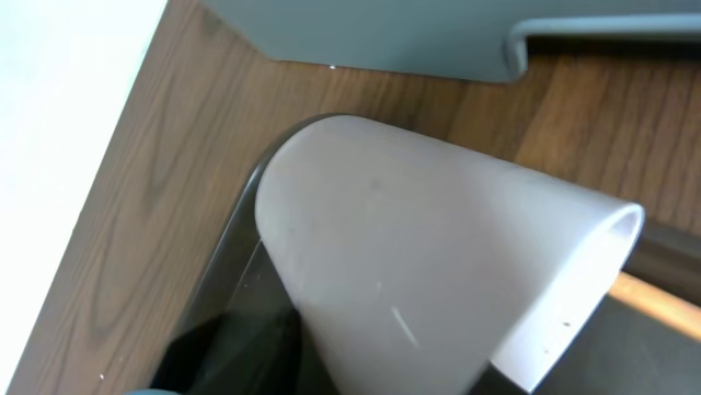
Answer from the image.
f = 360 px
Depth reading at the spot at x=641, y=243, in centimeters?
Somewhere near 10.0 centimeters.
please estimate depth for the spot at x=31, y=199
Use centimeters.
It's about 28.8 centimeters away.
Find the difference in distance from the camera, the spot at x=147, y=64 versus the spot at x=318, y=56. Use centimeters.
13.1 centimeters farther.
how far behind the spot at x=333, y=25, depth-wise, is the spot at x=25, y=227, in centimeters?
About 14.6 centimeters further away.
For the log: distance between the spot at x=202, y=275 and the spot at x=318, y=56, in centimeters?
13.7 centimeters or so.
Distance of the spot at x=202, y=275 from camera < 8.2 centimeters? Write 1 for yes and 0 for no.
0
